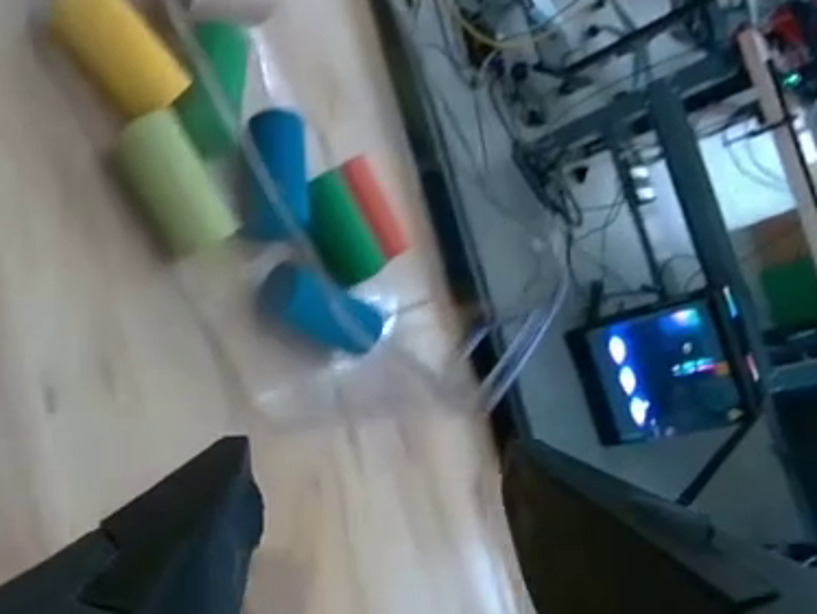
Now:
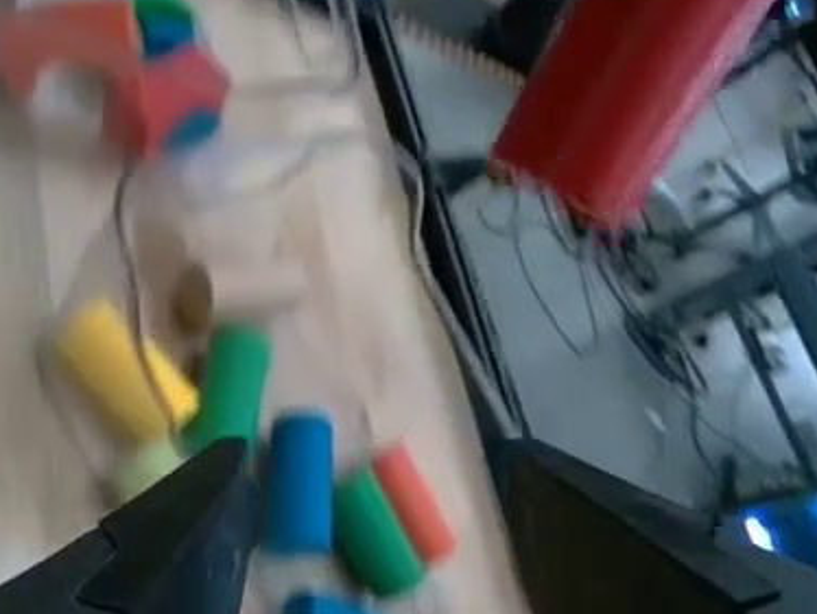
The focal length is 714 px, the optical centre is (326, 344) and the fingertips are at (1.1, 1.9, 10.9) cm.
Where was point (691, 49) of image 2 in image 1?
out of view
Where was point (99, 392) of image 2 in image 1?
[99, 60]
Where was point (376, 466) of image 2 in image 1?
[343, 172]
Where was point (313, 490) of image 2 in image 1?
[290, 175]
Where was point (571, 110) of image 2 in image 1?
out of view
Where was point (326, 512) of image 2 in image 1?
[304, 195]
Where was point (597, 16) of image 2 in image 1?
out of view
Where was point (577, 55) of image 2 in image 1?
out of view
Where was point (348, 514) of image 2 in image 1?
[321, 209]
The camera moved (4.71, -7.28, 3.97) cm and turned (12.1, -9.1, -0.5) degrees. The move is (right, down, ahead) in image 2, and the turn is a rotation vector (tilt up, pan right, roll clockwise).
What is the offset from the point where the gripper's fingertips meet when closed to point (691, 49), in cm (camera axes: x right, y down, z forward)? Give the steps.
In image 1: out of view, so can't triangulate
Estimated depth: about 10.7 cm
Right of the camera = (x - centre x) * depth / focal length = (691 - 326) * 10.7 / 714 = 5.5 cm
Down from the camera = (y - centre y) * depth / focal length = (49 - 344) * 10.7 / 714 = -4.4 cm
From the fingertips = (right, down, depth) - fingertips = (5.5, -4.4, 10.7) - (1.1, 1.9, 10.9) = (4.4, -6.3, -0.2) cm
Is that point where the fingertips would close? no
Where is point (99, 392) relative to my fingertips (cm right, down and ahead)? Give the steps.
In image 1: (99, 60)
Lens distortion: small
Corrected for the turn = (99, 60) rotated by (-12.1, 9.1, 0.5) degrees = (230, 229)
Disparity in y = 229 - 392 = -163 px
Pixels from centre = 229 - 344 = -115 px
Depth = (focal length * move down - pixels from centre * move ahead) / disparity = (714 * (-7.28) - (-115) * 3.97) / (-163) = (-5197.92 - (-456.55)) / (-163) = -4741.37 / (-163) = 29.1 cm
Right of the camera = (x - centre x) * depth / focal length = (99 - 326) * 29.1 / 714 = -9.3 cm
Down from the camera = (y - centre y) * depth / focal length = (392 - 344) * 29.1 / 714 = 2.0 cm
From the fingertips = (right, down, depth) - fingertips = (-9.3, 2.0, 29.1) - (1.1, 1.9, 10.9) = (-10.4, 0.1, 18.2) cm
Is that point where the fingertips would close? no
